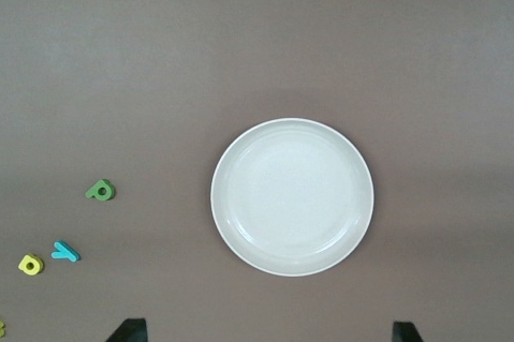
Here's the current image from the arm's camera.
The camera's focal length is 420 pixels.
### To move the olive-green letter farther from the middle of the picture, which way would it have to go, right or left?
Left.

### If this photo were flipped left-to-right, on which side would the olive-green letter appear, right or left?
Right.

